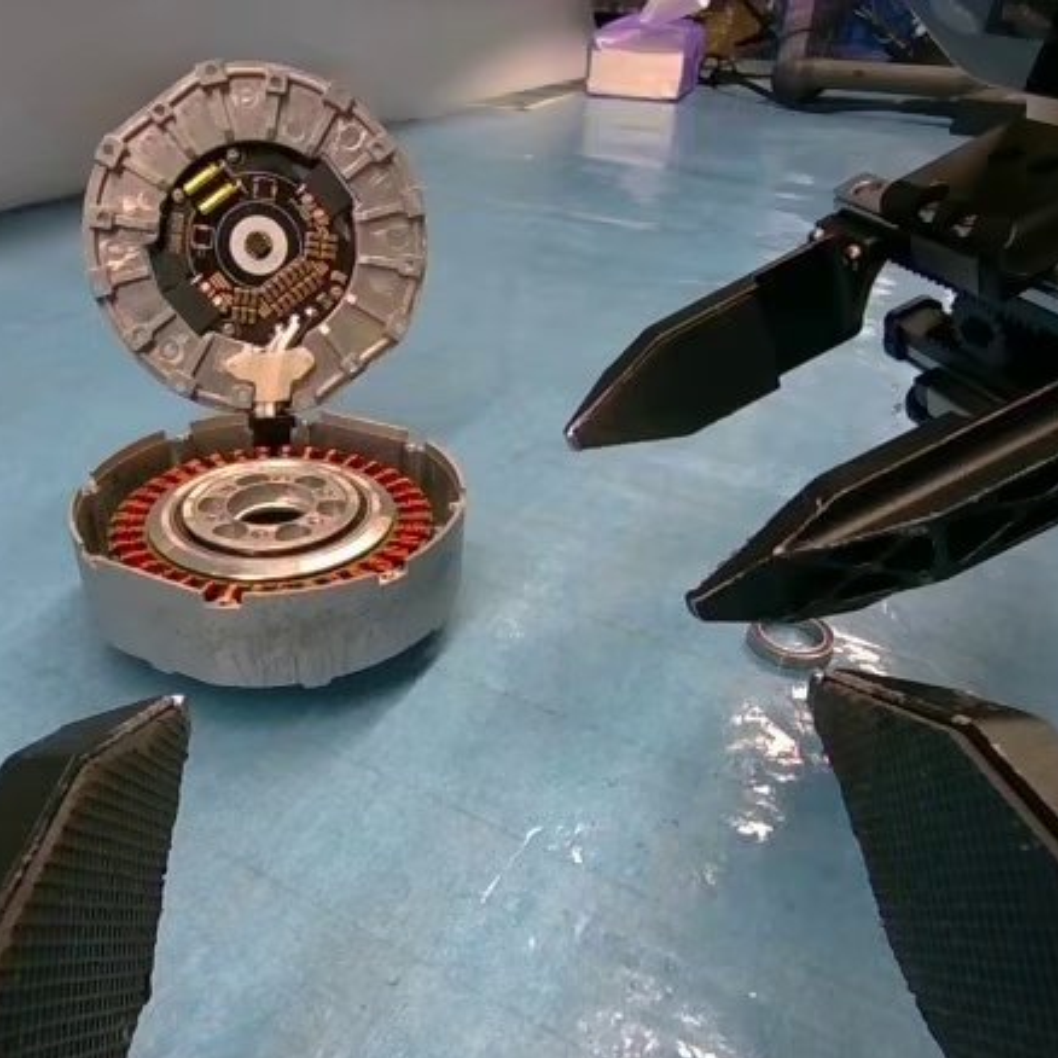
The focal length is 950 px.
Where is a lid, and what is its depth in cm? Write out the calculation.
Location: (254, 206)
Endpoints: (149, 105), (361, 369)
Span in the image = √((361 - 149)² + (369 - 105)²) = 339 px
Real span ≈ 8.1 cm
Depth = focal length · real span / span in the image = 950 · 8.1 / 339 = 22.7 cm
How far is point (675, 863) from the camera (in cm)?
18.0
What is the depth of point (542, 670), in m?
0.226
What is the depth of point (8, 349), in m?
0.396
